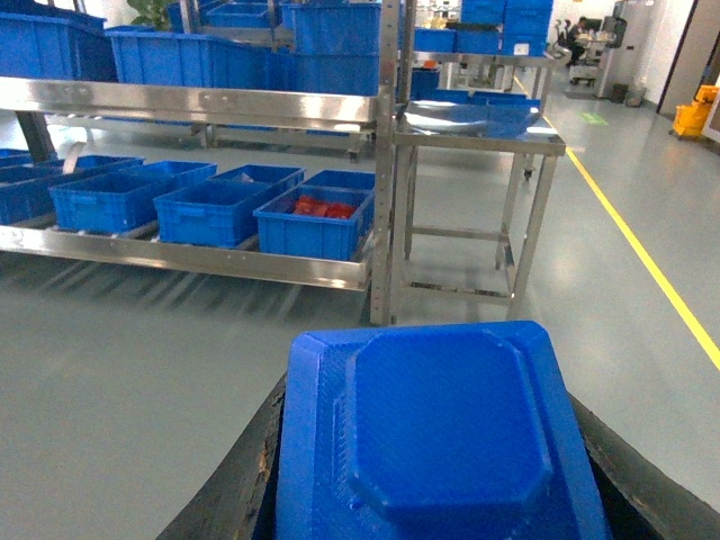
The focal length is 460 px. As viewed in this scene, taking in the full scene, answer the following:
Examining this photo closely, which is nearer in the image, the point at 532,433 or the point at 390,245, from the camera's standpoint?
the point at 532,433

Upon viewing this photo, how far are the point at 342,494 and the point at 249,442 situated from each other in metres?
0.020

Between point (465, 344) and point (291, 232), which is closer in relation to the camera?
point (465, 344)

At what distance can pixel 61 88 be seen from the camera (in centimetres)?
140.0

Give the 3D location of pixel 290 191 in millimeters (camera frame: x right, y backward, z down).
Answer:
(-330, -1885, -373)

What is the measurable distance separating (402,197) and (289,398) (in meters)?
1.561

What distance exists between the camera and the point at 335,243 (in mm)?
1565

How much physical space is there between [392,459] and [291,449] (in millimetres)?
17

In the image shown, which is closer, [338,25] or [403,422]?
[403,422]

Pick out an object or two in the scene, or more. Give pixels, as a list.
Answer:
- steel table (476, 131)
- bottom shelf (191, 260)

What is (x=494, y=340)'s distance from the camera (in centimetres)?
7.2

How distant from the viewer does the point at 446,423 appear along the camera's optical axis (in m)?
0.065

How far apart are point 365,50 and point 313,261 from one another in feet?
2.644

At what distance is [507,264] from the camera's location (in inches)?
78.40

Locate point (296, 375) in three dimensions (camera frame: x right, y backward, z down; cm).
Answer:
(-1.2, -7.6, 1.6)

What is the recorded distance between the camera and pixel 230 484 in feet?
0.220

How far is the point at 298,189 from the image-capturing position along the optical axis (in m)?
1.959

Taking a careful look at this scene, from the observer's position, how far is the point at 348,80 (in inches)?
67.41
